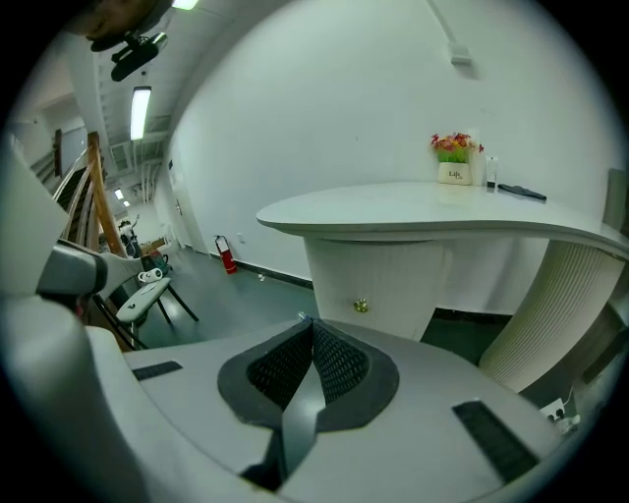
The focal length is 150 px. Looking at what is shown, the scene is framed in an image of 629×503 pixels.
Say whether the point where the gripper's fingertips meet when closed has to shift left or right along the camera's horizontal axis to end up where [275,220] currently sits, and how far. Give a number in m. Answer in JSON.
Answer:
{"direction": "left", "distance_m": 0.043}

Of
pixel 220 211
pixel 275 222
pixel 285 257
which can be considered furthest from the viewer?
pixel 220 211

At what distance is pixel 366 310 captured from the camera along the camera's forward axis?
9.40 inches

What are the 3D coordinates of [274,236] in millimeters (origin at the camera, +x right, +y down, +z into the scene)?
(-307, -94, 1117)

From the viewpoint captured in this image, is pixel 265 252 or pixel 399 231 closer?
pixel 399 231

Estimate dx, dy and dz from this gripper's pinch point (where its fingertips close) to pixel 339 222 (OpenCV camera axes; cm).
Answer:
(2.9, -7.6, 2.4)

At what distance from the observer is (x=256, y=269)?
1491 millimetres

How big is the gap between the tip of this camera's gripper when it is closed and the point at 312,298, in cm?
100.7

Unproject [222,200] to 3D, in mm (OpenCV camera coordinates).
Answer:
(-927, -481, 1321)

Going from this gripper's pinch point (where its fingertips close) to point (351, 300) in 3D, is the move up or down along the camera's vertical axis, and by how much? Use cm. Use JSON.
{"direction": "down", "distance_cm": 3.8}

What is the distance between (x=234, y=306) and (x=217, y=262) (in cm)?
117.4

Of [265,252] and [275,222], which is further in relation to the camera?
[265,252]

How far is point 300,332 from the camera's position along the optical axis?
93 millimetres

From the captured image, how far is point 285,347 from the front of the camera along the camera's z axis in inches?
3.06

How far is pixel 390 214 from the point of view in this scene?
13.2 centimetres

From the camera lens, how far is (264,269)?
1395mm

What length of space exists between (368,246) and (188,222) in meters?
3.320

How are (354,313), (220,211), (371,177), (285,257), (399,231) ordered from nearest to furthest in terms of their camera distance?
(399,231) → (354,313) → (371,177) → (285,257) → (220,211)

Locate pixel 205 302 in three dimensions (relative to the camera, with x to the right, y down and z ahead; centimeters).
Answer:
(-105.7, 52.3, 121.0)

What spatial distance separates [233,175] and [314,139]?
2.639 ft

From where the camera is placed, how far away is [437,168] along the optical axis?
0.445 m

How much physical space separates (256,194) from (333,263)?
1.021 metres

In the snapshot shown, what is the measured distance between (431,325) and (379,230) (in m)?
0.942

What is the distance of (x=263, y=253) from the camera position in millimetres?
1297

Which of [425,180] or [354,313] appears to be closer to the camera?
[354,313]

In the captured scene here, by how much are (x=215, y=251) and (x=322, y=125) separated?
218.3 cm

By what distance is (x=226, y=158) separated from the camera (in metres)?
1.044
